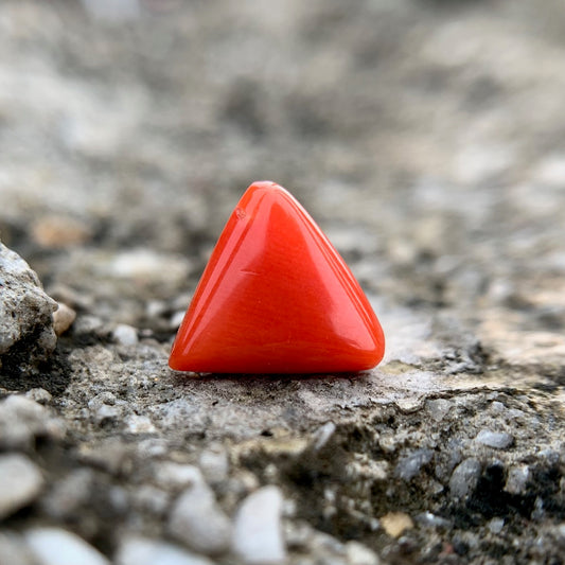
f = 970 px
The distance between the camera and the textured gray rock @ (199, 521) comes out to 4.5 cm.
From the lens, pixel (212, 407) is about 5.4 cm away.
The camera is separated from the triangular red stone by 5.6 cm.
Pixel (507, 327) lies at roughly 6.8 cm from the camera.
Measured from the camera, pixel (104, 351) is 6.1 cm away.
The estimated depth of pixel (78, 387) from the camera is 5.6 cm.
